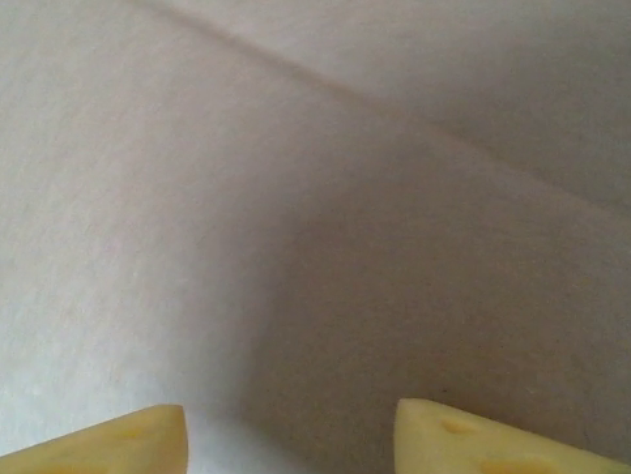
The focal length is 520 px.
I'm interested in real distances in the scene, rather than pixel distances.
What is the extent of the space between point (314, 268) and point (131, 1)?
7.2cm

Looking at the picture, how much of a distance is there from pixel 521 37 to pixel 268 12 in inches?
1.88

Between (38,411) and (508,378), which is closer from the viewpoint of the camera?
(508,378)

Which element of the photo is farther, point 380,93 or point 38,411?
point 38,411

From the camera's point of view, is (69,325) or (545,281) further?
(69,325)

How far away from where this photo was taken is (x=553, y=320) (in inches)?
3.47

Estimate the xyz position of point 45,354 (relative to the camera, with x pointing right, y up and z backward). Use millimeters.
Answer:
(-66, -29, -120)

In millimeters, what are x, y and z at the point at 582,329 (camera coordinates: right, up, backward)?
(43, -15, -87)

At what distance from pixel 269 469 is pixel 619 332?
0.068 m

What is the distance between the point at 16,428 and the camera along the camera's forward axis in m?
0.123

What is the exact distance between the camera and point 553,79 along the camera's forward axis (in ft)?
0.291

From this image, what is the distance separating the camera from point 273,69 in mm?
103

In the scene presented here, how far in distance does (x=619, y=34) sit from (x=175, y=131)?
3.26 inches

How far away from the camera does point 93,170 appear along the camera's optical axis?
116 millimetres

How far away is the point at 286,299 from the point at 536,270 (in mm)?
45

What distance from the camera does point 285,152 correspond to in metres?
0.102

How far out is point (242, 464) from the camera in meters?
0.104

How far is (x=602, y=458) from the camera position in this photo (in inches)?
2.78

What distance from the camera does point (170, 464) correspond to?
81 millimetres

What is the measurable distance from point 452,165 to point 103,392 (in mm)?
90

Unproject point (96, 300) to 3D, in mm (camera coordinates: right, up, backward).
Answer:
(-51, -15, -116)
